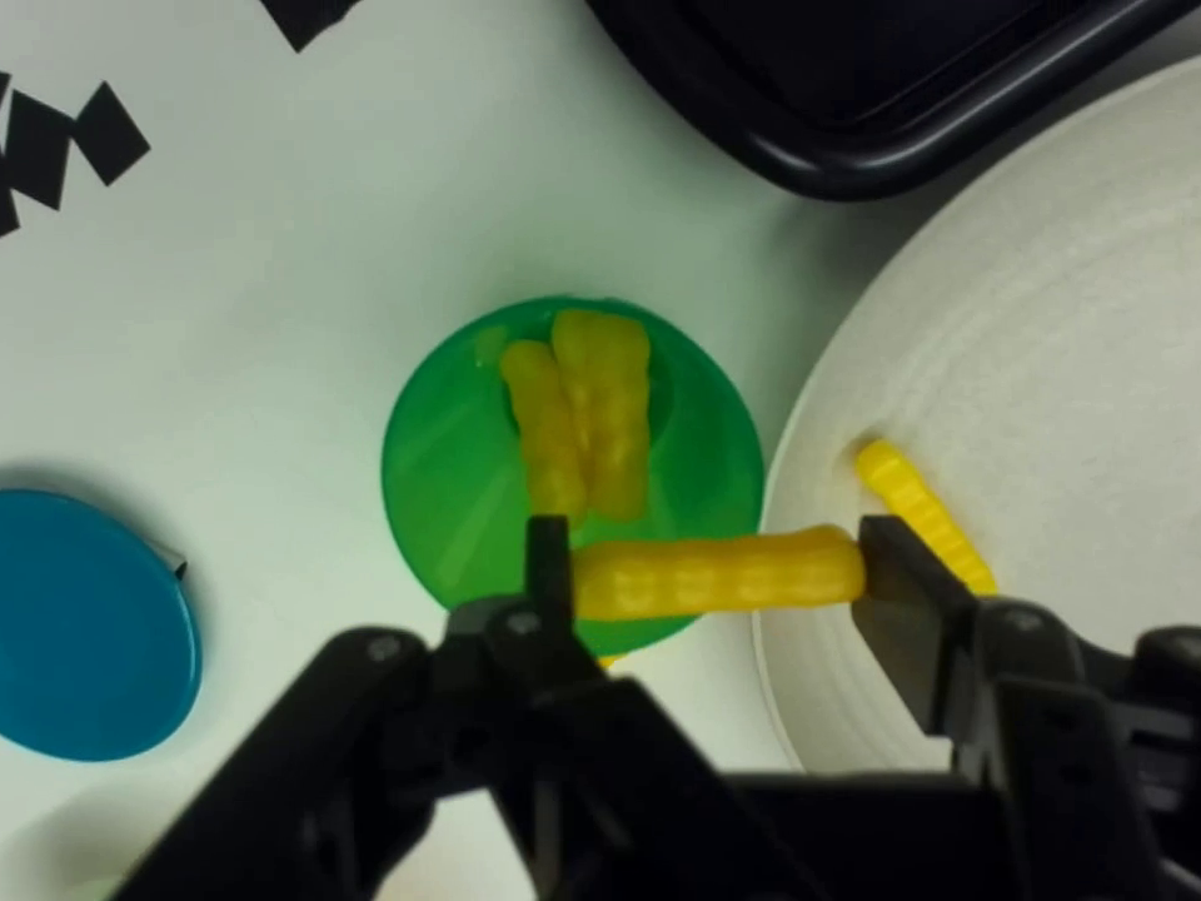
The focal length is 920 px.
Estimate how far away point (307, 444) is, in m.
0.275
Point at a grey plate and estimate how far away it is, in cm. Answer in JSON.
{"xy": [1110, 377], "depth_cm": 24.2}
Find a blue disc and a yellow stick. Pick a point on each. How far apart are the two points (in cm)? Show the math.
Blue disc: at (54, 625), depth ≈ 29.9 cm
Yellow stick: at (734, 577), depth ≈ 14.9 cm
Offset across the image ≈ 19.3 cm
Depth offset = 29.9 − 14.9 = 15.0 cm
Total distance = √(offset across the image² + depth offset²) = √(19.3² + 15.0²) = 24.4 cm
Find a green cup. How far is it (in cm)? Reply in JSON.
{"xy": [448, 501], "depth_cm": 21.9}
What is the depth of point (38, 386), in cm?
27.9
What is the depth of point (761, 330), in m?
0.251
